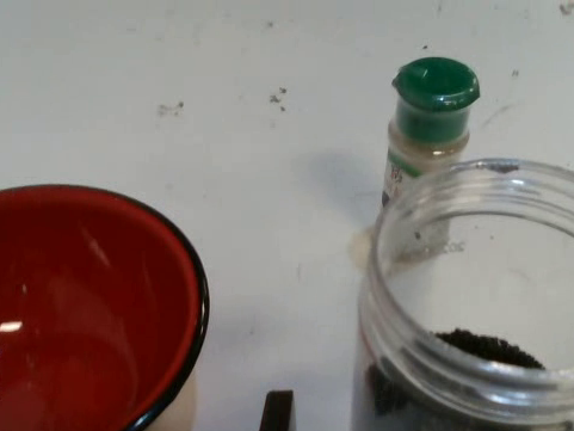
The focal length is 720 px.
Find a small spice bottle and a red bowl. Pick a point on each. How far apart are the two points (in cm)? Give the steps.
Small spice bottle: at (438, 88), depth ≈ 31.7 cm
Red bowl: at (72, 293), depth ≈ 35.2 cm
Difference in the image plane ≈ 19.4 cm
Depth difference = 35.2 − 31.7 = 3.5 cm
Total distance = √(difference in the image plane² + depth difference²) = √(19.4² + 3.5²) = 19.7 cm
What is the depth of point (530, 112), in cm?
46.9
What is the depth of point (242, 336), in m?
0.359
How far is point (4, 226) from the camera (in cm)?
34.0
